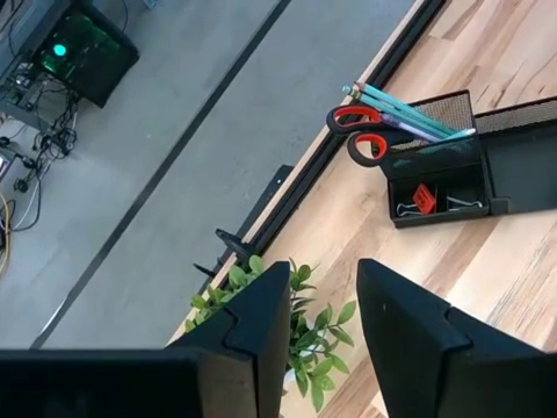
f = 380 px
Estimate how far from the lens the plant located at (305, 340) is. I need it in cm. ~34.9 cm.
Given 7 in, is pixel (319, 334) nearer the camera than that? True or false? False.
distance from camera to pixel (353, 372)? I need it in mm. ~420 mm.
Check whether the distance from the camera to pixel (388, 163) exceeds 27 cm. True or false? True.
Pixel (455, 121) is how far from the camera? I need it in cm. ~37.5 cm.
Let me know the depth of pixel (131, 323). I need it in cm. ~178.4 cm.
